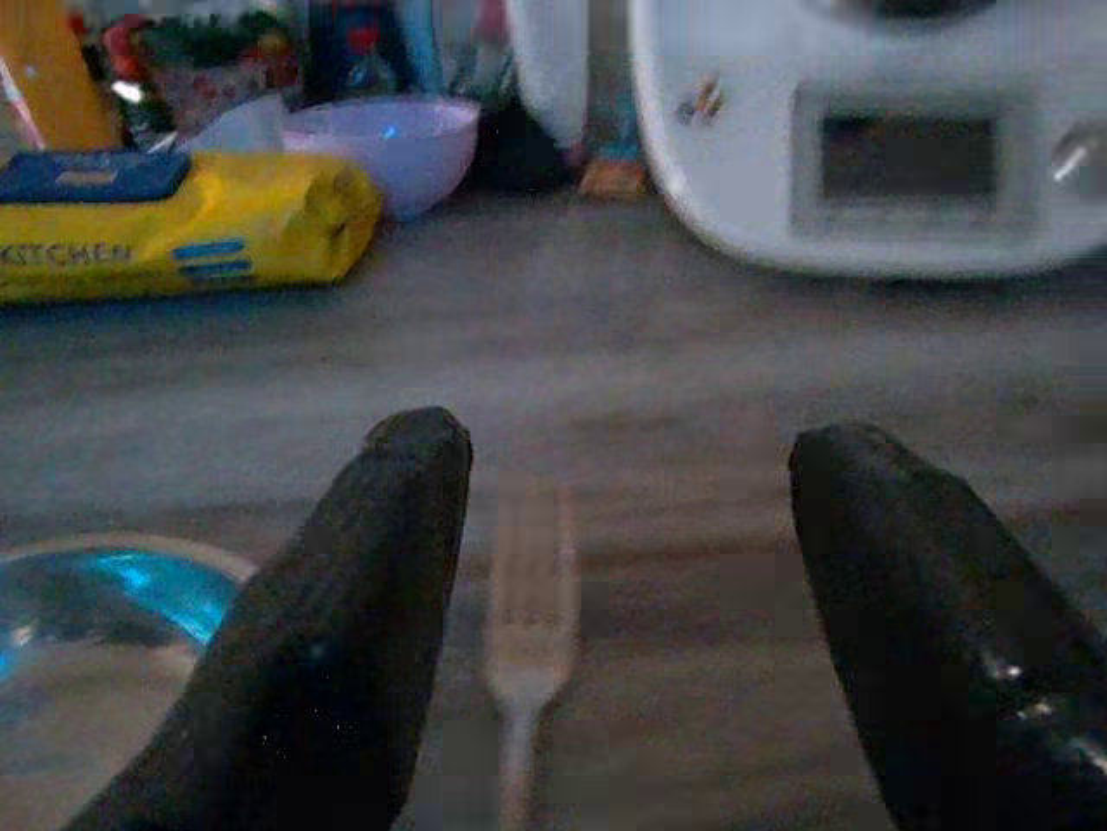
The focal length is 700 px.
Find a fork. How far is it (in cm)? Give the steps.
Location: (537, 579)
Edge pixels: (486, 651), (572, 658)
Span in pixels = √((572 − 486)² + (658 − 651)²) = 86 px
Physical span ≈ 2.4 cm
Distance = focal length × physical span / span in pixels = 700 × 2.4 / 86 = 19.5 cm
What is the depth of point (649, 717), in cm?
17.6
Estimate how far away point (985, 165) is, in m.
0.366
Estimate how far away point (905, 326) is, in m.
0.348
